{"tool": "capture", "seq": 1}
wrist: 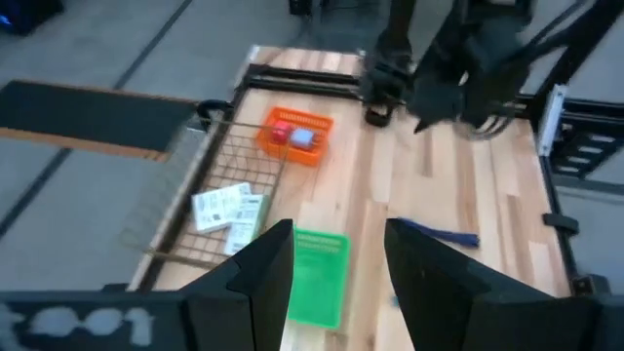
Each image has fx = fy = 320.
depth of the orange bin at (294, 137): 72.7 centimeters
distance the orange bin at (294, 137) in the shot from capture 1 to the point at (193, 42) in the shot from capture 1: 214.6 centimeters
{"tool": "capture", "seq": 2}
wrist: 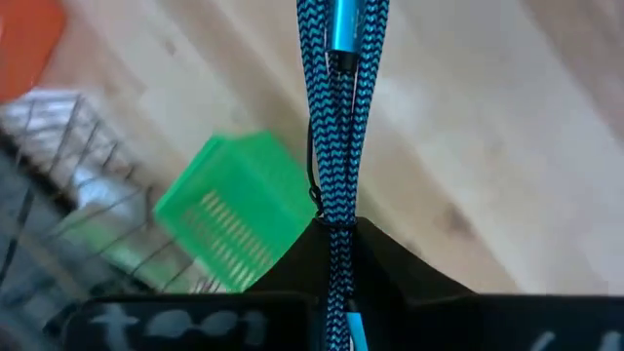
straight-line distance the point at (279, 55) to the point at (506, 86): 13.9 centimeters
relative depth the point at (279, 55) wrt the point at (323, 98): 12.5 centimeters
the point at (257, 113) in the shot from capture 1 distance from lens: 80.9 centimeters
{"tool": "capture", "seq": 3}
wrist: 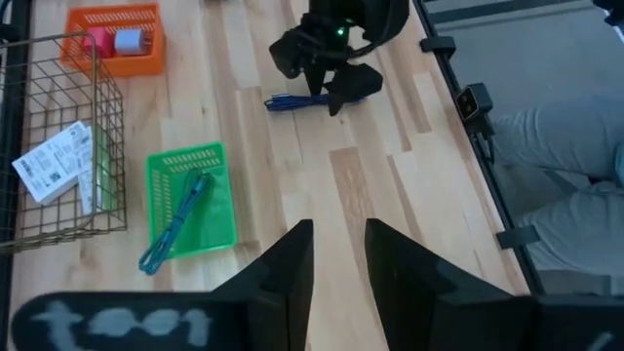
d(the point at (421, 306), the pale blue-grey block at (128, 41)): 64.9 centimeters
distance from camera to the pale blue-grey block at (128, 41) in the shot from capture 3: 54.5 centimeters
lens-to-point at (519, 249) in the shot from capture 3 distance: 46.4 centimeters
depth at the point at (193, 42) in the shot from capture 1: 242.9 centimeters
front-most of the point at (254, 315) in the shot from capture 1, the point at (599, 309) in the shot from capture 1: the point at (599, 309) in the shot from capture 1
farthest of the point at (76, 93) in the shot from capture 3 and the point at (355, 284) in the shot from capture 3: the point at (76, 93) in the shot from capture 3
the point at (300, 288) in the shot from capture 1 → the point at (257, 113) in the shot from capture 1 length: 45.5 centimeters
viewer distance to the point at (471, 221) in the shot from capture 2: 21.3 centimeters
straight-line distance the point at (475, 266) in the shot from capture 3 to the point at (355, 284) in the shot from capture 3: 17.9 centimeters
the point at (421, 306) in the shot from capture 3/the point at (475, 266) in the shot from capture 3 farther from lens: the point at (475, 266) in the shot from capture 3
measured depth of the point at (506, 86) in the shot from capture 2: 17.0 centimeters
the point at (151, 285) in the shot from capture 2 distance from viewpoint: 27.9 centimeters
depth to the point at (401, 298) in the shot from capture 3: 7.4 centimeters
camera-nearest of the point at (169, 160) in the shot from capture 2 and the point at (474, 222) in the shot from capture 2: the point at (474, 222) in the shot from capture 2
